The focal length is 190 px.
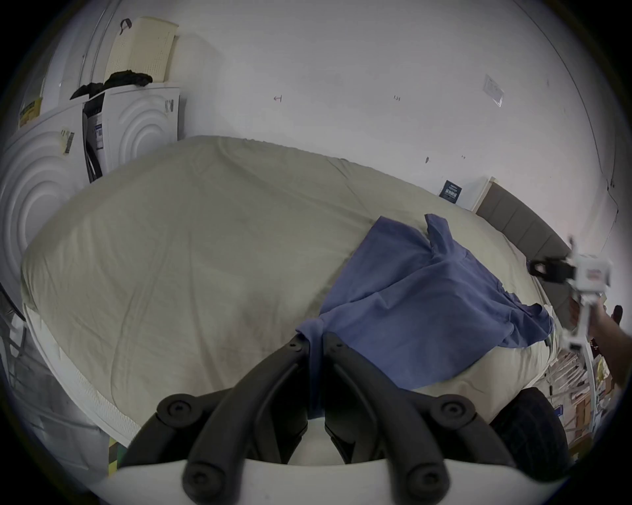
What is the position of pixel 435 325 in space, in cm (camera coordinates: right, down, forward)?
(17.4, 10.6, 22.3)

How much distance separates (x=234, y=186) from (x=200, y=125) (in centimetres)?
98.1

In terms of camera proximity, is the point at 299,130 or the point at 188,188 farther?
the point at 299,130

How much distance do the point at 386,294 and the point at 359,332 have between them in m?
0.07

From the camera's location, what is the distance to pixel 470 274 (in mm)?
354

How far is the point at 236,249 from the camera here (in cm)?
25.5

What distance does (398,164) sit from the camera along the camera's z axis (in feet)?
3.36

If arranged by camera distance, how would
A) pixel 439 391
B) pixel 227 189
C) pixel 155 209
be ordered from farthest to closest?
pixel 227 189, pixel 155 209, pixel 439 391

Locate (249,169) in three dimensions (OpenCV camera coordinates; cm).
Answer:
(-19.3, -24.1, 48.4)

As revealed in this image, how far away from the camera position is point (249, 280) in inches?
8.78

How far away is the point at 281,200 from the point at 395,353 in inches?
13.74

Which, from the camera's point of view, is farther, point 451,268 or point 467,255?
point 467,255

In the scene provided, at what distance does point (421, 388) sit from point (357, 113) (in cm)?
117.2

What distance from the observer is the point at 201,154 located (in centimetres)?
52.1

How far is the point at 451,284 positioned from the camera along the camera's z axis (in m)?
0.29

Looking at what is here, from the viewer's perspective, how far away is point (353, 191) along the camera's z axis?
540 mm

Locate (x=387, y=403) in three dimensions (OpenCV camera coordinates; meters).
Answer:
(0.024, 0.050, 0.046)

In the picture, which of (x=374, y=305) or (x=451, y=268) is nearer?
(x=374, y=305)

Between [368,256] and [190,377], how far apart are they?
0.981 ft

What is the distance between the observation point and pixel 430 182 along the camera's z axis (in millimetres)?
1080

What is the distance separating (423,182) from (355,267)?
1.16m

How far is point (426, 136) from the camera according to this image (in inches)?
34.93

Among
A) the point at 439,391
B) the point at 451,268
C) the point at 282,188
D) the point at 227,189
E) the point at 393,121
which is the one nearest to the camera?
the point at 439,391
